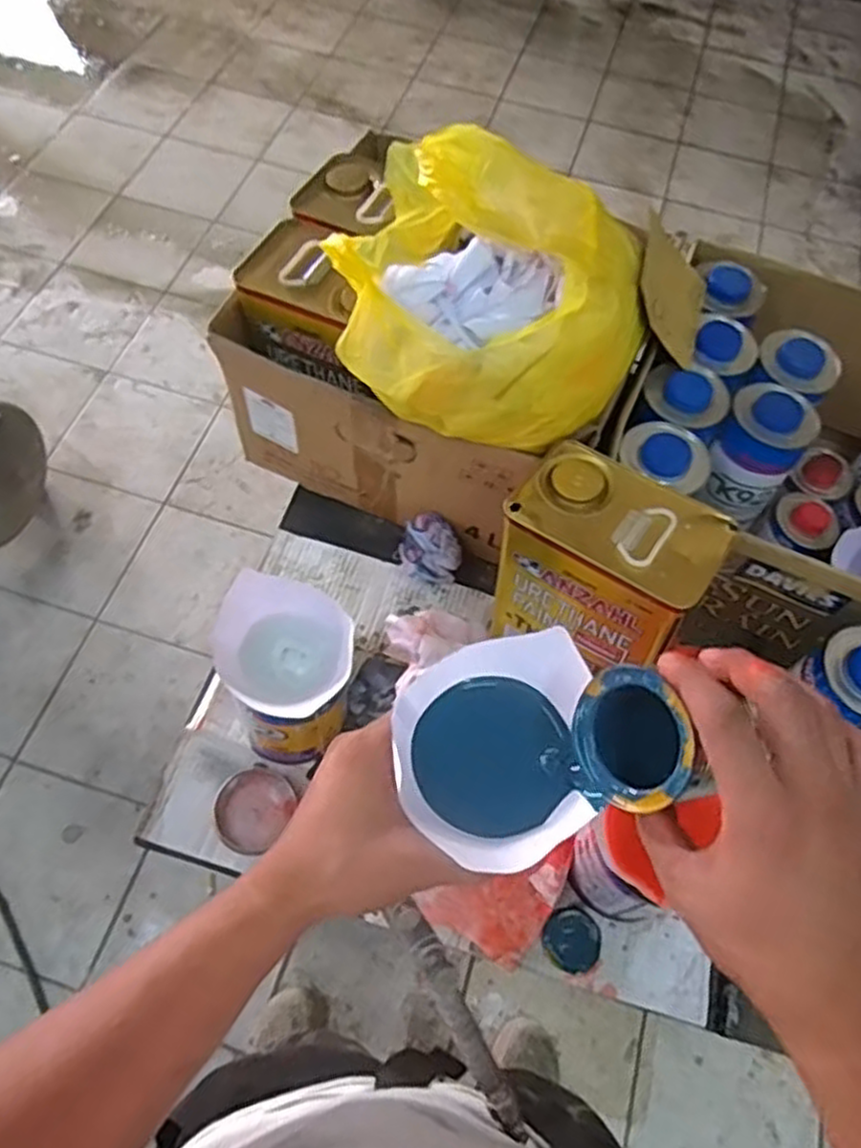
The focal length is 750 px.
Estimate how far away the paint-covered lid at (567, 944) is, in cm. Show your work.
Opposite edges: (572, 905), (572, 975)
Real size ≈ 6.4 cm
Size in the image = 975 - 905 = 70 px
Depth = focal length · real size / size in the image = 750 · 6.4 / 70 = 68.6 cm
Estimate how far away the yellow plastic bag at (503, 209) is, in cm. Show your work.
Opposite edges: (478, 126), (478, 445)
Real size ≈ 28.2 cm
Size in the image = 445 - 126 = 319 px
Depth = focal length · real size / size in the image = 750 · 28.2 / 319 = 66.3 cm
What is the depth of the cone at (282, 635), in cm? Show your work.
Opposite edges: (282, 578), (282, 718)
Real size ≈ 12.1 cm
Size in the image = 718 - 578 = 140 px
Depth = focal length · real size / size in the image = 750 · 12.1 / 140 = 64.8 cm
